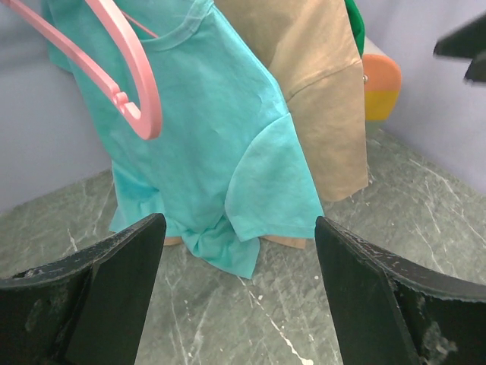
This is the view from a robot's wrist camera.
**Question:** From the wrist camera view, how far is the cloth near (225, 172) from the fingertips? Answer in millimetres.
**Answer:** Something like 240 millimetres.

